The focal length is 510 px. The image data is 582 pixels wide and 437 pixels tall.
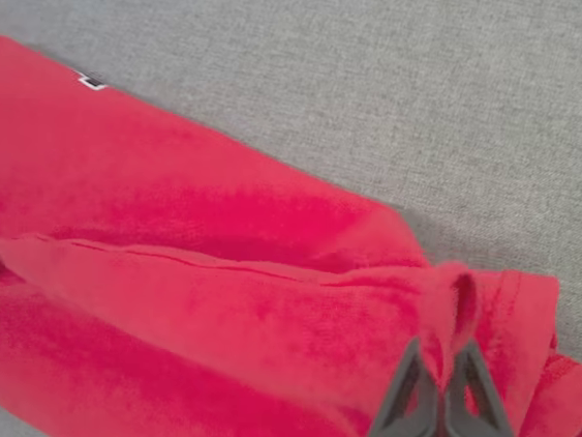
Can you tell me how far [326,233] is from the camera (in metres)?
0.183

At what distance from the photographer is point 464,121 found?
0.194m

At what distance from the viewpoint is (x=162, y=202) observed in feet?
0.699

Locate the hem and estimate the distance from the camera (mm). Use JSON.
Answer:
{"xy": [570, 402], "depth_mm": 128}

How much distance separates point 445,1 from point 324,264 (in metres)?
0.128

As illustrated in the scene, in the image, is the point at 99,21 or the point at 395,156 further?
the point at 99,21

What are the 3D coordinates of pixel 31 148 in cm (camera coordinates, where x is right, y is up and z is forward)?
(-10.2, 2.8, 24.3)

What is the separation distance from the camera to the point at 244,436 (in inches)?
7.03

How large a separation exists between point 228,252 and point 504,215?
10.1 cm

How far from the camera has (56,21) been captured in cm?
28.8

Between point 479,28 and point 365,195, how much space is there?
0.086 metres

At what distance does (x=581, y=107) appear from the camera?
0.590ft

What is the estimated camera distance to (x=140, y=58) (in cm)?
26.0

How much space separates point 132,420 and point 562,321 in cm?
15.8

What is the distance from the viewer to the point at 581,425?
0.126m

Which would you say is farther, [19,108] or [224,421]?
[19,108]

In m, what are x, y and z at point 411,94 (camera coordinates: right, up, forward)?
(0.048, 0.050, 0.206)
